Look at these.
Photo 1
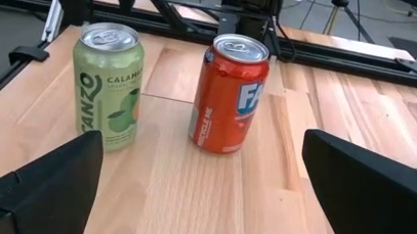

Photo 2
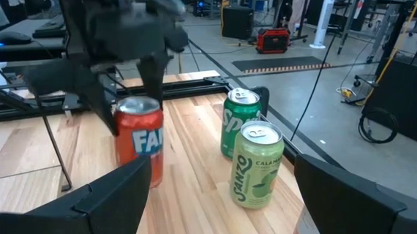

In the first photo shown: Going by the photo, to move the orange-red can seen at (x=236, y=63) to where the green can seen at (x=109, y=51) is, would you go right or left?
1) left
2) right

1)

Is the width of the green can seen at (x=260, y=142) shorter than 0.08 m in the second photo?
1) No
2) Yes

2)

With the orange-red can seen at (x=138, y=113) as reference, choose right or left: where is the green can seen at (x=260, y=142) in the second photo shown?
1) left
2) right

2)

